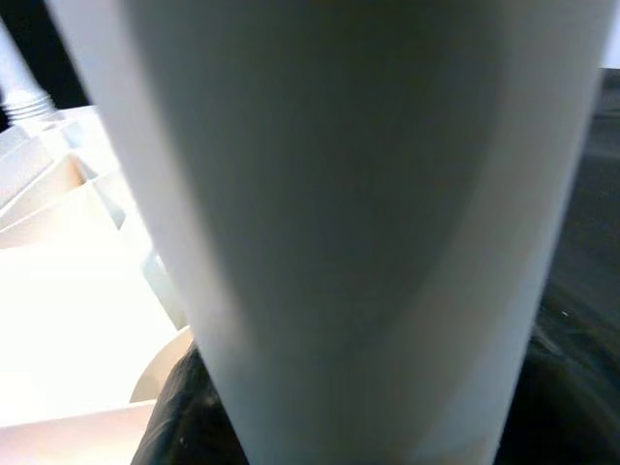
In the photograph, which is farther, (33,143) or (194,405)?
(33,143)

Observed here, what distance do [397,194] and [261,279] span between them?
23 millimetres

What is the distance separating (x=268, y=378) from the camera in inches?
2.57

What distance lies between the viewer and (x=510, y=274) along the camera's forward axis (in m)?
0.068

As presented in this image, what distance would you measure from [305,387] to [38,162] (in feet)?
1.466

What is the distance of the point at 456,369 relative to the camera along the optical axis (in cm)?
6.3

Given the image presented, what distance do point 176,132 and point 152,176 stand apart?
0.011 m

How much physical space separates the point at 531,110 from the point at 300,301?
0.057 meters

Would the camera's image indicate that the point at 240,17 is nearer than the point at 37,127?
Yes

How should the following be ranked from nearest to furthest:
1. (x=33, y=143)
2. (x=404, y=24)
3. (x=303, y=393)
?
1. (x=404, y=24)
2. (x=303, y=393)
3. (x=33, y=143)

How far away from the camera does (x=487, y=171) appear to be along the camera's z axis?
5.8cm

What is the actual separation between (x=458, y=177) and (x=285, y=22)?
3.0 centimetres

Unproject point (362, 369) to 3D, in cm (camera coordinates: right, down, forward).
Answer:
(0.8, 2.2, 6.0)

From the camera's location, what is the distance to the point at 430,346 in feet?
0.199

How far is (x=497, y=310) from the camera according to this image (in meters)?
0.066

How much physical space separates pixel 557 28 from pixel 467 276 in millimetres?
50

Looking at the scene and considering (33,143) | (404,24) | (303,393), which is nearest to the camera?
(404,24)

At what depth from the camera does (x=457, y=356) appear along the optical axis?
0.063 m

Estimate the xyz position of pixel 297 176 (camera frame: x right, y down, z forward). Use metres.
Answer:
(-0.002, -0.006, 0.050)

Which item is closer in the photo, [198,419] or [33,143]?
[198,419]

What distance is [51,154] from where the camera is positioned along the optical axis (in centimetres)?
41.6

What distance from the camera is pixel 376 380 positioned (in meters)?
0.061

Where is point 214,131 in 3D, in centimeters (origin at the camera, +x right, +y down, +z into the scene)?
(-1.2, -1.2, 5.1)
